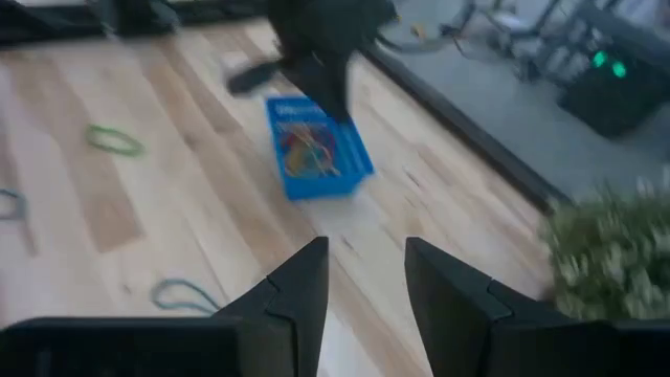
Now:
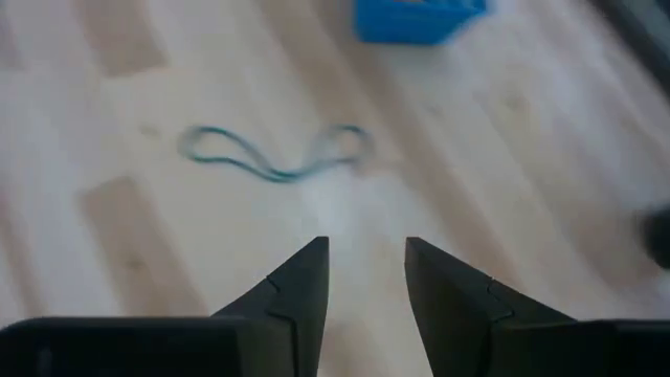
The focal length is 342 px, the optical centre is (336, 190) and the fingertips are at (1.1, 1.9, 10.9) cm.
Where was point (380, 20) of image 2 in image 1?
[300, 186]
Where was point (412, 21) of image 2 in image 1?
[321, 184]
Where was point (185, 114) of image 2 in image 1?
[156, 271]
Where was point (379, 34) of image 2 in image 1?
[301, 192]
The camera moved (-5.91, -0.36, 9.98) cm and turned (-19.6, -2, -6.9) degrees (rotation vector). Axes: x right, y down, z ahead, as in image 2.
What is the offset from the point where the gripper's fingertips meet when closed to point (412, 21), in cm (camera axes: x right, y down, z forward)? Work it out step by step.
In image 1: (321, 184)
Lens distortion: small
Without the rotation = (321, 184) rotated by (19.6, 2, 6.9) degrees = (341, 61)
Shift in x = 341 − 412 = -71 px
Pixels from centre = 341 − 336 = 5 px
Depth = (focal length × move right − pixels from centre × move ahead) ÷ shift = (342 × (-5.91) − 5 × 9.98) ÷ (-71) = (-2021.22 − 49.9) ÷ (-71) = -2071.12 ÷ (-71) = 29.2 cm
Right of the camera ≈ 6.6 cm
Down from the camera ≈ -14.6 cm
Offset = (right, down, depth) − fingertips = (6.6, -14.6, 29.2) − (1.1, 1.9, 10.9) = (5.5, -16.5, 18.3) cm
Between the fingers? no
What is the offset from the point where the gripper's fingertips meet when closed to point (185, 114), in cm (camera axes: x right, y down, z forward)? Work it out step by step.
In image 1: (156, 271)
Lens distortion: small, but the parallax is too slight for a reliable depth
Depth by eye ≈ 25.3 cm
Right of the camera = (x − centre x) × depth ÷ focal length = (185 − 336) × 25.3 ÷ 342 = -11.2 cm
Down from the camera = (y − centre y) × depth ÷ focal length = (114 − 190) × 25.3 ÷ 342 = -5.6 cm
Offset = (right, down, depth) − fingertips = (-11.2, -5.6, 25.3) − (1.1, 1.9, 10.9) = (-12.3, -7.5, 14.4) cm
Between the fingers? no
